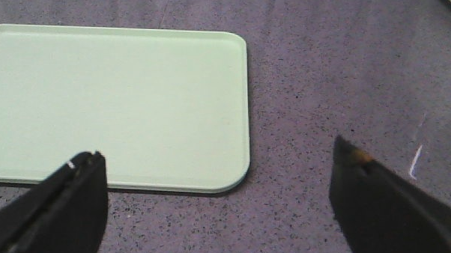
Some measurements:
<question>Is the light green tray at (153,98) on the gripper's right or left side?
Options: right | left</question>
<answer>left</answer>
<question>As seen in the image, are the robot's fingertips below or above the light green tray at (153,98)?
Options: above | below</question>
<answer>below</answer>
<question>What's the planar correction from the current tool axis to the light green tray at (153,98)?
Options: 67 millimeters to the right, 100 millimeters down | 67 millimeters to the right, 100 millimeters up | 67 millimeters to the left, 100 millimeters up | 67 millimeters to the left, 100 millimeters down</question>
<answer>67 millimeters to the left, 100 millimeters down</answer>
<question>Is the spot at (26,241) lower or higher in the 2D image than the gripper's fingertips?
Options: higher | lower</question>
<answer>lower</answer>
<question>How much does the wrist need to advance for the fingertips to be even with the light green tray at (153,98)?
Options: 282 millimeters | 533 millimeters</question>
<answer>282 millimeters</answer>
